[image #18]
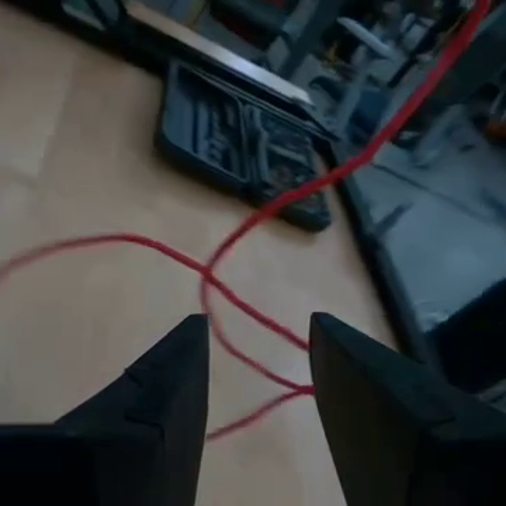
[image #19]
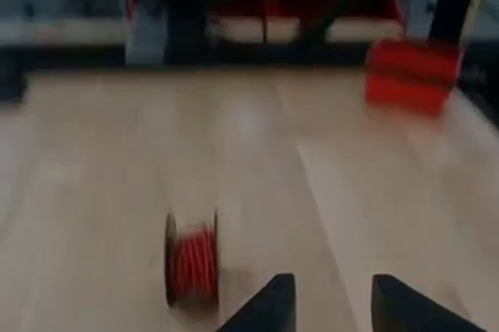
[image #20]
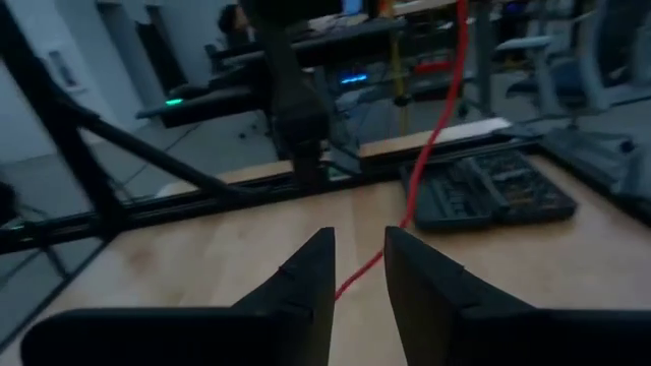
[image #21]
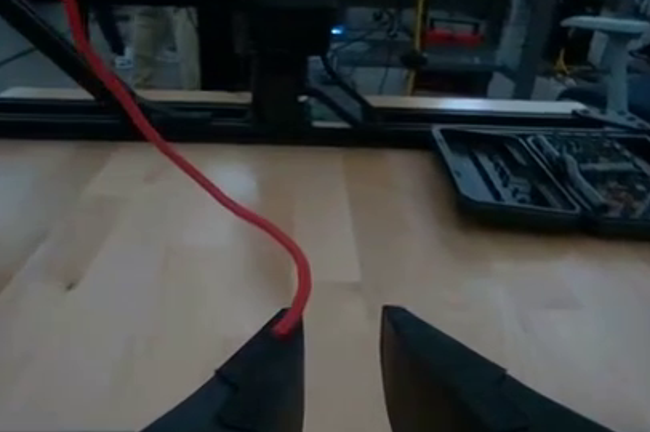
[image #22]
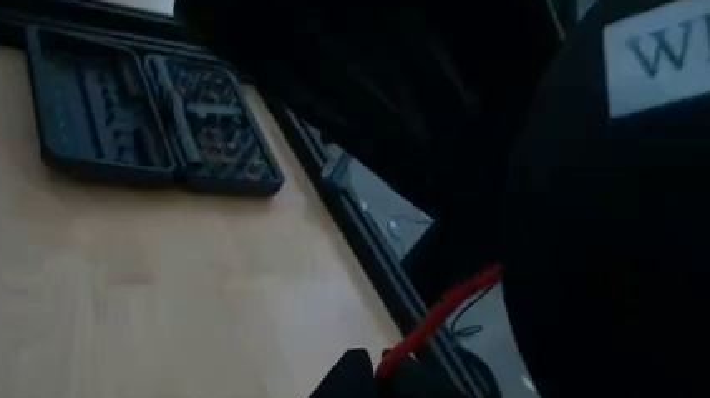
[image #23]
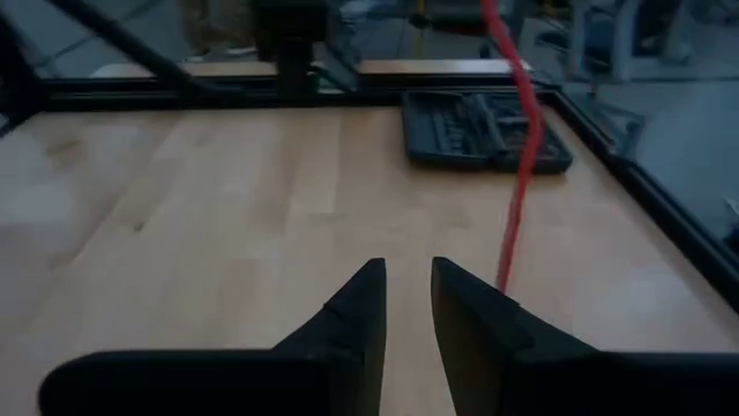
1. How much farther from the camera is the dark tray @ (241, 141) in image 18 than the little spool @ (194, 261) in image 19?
12.2 centimetres
